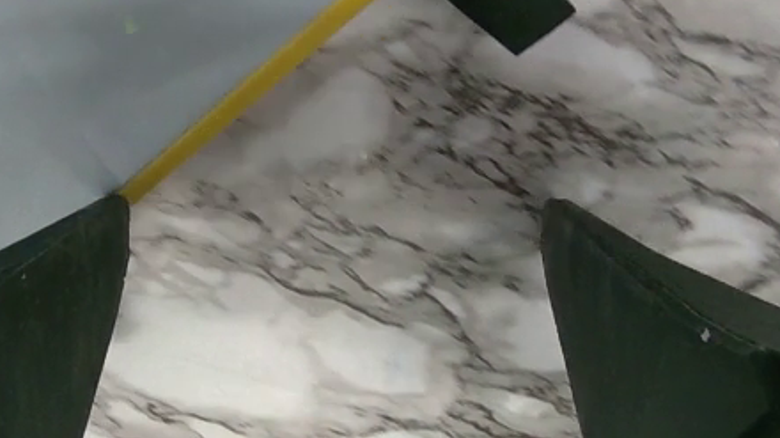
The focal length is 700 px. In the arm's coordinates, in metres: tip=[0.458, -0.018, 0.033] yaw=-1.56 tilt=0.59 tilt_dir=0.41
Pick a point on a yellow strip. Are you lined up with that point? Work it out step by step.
Yellow strip: pixel (220, 117)
Going straight down, the gripper lands at: (352, 188)
Error right in the picture ≈ -0.031 m
Error up in the picture ≈ 0.015 m
Picture right, in the arm's axes = (cos(yaw), sin(yaw)) = (cos(-1.56), sin(-1.56)) = (0.011, -1.000)
Picture up, in the arm's axes = (-sin(yaw), cos(yaw)) = (1.000, 0.011)
Move = error right · picture right + error up · picture up = -0.031 · (0.011, -1.000) + 0.015 · (1.000, 0.011) = (0.015, 0.031) m
New position = tip + move = (0.458, -0.018) + (0.015, 0.031) = (0.473, 0.013) m
Length of the move = √(0.015² + 0.031²) = 0.034 m
Lined up (within 0.02 m)? 0.034 ≥ 0.02, so no
